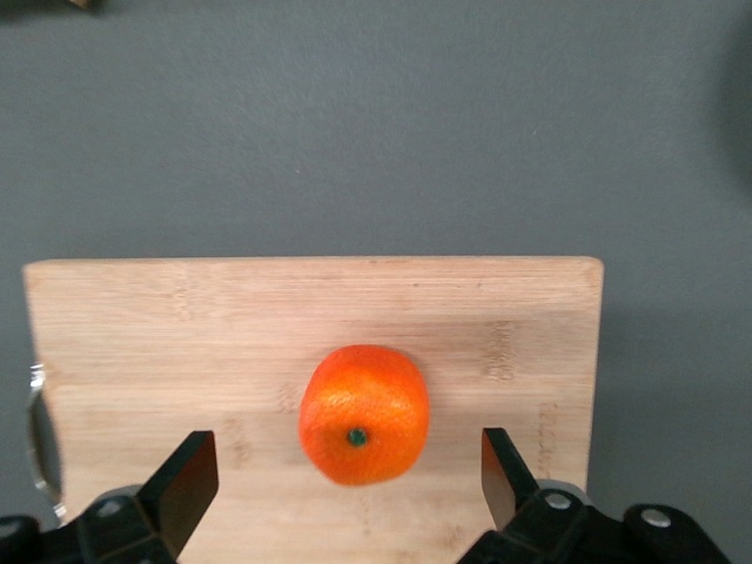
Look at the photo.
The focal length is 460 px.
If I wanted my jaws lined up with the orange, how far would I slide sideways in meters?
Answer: It's 0.003 meters right.
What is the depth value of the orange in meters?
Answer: Depth: 0.213 meters.
